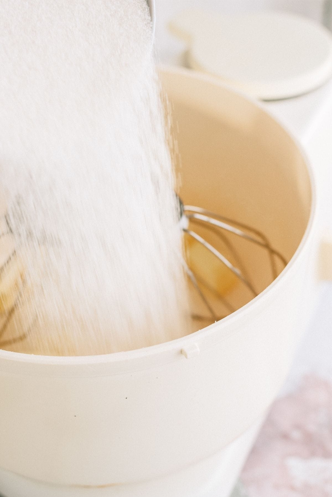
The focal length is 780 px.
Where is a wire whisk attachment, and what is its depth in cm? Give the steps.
Position in the image: (221, 260)
Opposite edges: (176, 196), (239, 306)
Span in the image = sqrt((239 - 176)**2 + (306 - 196)**2) = 127 px
True span ~ 8.0 cm
Depth = focal length * true span / span in the image = 780 * 8.0 / 127 = 49.1 cm
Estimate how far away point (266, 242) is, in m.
0.46
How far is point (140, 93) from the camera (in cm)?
37.0
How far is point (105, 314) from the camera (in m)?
0.39
